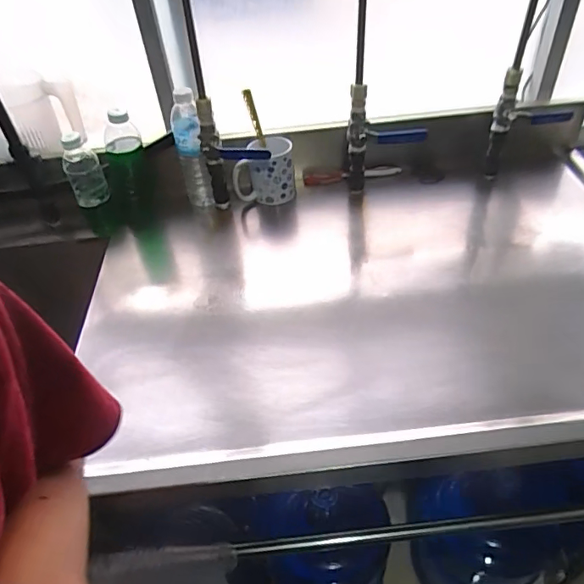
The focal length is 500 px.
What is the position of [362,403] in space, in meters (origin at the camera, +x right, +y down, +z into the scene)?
(0.086, 0.136, 0.608)

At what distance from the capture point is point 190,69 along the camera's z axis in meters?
1.04

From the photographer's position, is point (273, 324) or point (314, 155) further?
point (314, 155)

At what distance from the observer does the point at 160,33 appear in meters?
0.94

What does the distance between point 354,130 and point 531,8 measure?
1.279 ft

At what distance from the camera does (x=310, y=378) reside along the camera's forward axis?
2.101 feet

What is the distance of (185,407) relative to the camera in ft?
2.05

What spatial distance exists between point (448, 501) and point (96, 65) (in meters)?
1.14

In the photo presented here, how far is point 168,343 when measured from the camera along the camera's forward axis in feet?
2.33

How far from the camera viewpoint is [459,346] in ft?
2.12

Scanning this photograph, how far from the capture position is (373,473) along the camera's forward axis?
1.807 ft

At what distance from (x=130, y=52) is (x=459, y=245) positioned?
0.69 metres

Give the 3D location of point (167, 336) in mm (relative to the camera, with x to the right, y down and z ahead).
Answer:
(-180, 64, 719)

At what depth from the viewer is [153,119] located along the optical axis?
38.96 inches

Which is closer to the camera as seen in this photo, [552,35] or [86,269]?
[86,269]

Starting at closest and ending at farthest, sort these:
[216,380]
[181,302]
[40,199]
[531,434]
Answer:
[531,434]
[216,380]
[181,302]
[40,199]

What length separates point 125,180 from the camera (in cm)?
85.3

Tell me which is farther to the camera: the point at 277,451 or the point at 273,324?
the point at 273,324

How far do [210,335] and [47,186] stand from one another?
0.40 metres

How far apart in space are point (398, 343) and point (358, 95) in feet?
1.25

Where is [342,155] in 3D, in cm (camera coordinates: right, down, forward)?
(9.0, -24.6, 89.5)

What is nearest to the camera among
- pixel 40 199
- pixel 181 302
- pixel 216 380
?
pixel 216 380

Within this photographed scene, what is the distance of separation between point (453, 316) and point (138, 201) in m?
0.56
